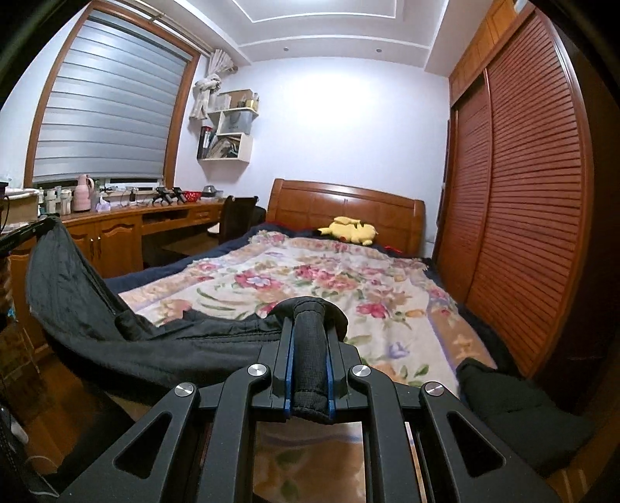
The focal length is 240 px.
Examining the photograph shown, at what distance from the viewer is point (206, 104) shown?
1709 millimetres

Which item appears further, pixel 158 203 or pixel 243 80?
pixel 243 80

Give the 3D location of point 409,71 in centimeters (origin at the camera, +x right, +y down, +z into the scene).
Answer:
(97.2, -188.5, 163.6)

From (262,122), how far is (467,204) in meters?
1.940

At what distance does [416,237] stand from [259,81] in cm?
220.1

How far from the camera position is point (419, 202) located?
191.4 cm

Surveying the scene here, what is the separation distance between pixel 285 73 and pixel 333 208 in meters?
1.532

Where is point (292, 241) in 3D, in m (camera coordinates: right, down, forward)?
(-0.111, -0.181, 1.770)

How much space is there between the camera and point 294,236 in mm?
1876

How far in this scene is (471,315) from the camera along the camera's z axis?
0.774 metres

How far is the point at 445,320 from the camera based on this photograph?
745 mm

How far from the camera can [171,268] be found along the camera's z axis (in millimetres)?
978

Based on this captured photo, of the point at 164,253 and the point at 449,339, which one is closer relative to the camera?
the point at 449,339

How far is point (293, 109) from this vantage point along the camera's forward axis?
1978mm

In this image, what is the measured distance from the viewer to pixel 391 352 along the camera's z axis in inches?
24.09

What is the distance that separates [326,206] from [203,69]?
188.1cm

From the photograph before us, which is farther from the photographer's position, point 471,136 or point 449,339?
point 471,136

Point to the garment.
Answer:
(504,391)
